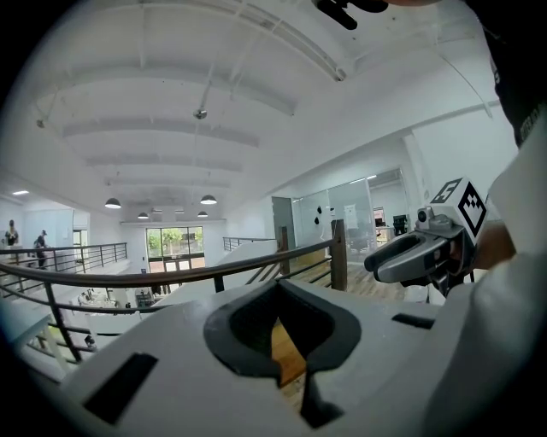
depth check: the surface at x=349, y=206 beyond the surface at x=238, y=99? Return a boolean.
True

How far back is the surface at x=181, y=213 relative to the surface at x=241, y=279, as seen by the camera? Reply in plain English.
It's 3.68 m farther away.

Estimate how far from the lens the surface at x=170, y=122 is. Reply in plain English.
Roughly 2.22 m from the viewpoint.

The surface at x=255, y=98 is how far from the camera? Reply in plain English.
Maybe 1.94 m.

how far away is the surface at x=241, y=279 from the surface at x=349, y=206
Reply in plain English.
The distance is about 3.60 m.

From the camera, how far is the surface at x=188, y=287? Reply in plain English.
Depth: 1.85 m.

Not the pixel distance, the real one: how far is the surface at x=188, y=287 from the surface at x=238, y=99? Reply in plain English.
Roughly 3.60 m.

